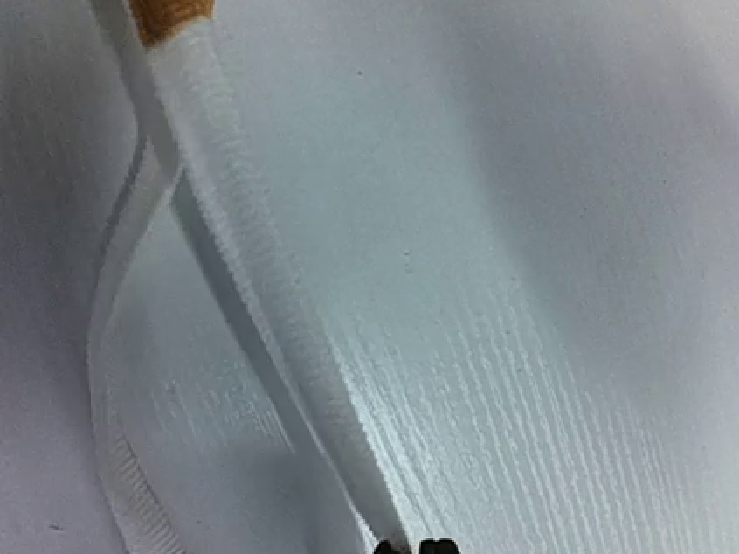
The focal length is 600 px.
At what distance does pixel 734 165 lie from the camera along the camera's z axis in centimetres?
16.0

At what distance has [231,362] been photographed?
119 millimetres

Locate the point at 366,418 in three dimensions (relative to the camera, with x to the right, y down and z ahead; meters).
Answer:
(-0.001, 0.030, 0.126)

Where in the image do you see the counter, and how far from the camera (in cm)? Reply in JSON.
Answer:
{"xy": [615, 238], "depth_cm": 14.5}

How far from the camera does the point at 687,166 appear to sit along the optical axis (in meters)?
0.154

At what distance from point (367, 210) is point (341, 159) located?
0.040ft

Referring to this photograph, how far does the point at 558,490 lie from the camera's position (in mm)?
138

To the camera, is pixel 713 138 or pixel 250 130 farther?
pixel 713 138

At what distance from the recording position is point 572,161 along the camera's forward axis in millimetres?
143

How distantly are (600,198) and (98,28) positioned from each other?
0.127 metres

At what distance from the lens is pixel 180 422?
0.116 m

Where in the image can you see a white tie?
(241, 201)

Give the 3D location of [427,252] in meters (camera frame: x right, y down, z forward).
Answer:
(0.013, -0.005, 0.131)

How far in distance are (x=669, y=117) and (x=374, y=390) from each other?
11.4cm

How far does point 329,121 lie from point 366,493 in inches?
3.20

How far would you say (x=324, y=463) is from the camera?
0.123 m

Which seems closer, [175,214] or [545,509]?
[175,214]

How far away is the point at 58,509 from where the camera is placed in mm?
107

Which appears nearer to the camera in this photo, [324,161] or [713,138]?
[324,161]
